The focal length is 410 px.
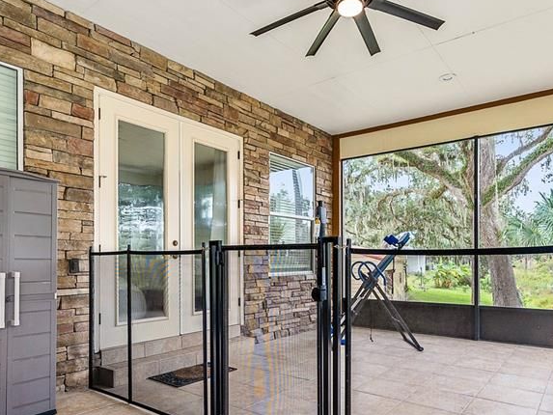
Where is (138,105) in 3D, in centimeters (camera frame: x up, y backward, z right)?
(92, -405, -126)

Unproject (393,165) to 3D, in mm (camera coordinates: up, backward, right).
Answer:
(595, -6140, 1750)

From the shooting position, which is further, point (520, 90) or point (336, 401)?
point (520, 90)

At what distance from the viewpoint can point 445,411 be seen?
266 cm

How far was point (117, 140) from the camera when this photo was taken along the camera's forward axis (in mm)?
3854

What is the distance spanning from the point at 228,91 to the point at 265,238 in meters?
1.84

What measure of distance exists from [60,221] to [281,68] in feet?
8.60

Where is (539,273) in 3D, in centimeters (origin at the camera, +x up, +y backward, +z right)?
(-41, -242, 162)

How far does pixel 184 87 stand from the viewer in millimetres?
4508

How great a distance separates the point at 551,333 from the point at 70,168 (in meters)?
3.58

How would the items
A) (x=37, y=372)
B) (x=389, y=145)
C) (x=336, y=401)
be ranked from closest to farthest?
(x=336, y=401), (x=37, y=372), (x=389, y=145)

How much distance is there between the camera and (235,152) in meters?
5.01

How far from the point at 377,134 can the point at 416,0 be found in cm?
311

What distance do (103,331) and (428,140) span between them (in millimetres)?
4704

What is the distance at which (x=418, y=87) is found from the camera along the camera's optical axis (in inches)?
193

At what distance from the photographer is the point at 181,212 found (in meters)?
4.27

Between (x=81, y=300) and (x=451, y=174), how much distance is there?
184 inches

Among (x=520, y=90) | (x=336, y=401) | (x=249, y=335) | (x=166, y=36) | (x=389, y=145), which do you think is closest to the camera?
(x=336, y=401)

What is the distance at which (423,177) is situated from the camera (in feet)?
19.1

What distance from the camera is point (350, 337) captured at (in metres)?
1.94

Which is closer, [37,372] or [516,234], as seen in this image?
[37,372]

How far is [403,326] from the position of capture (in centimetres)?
462

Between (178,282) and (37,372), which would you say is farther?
(178,282)
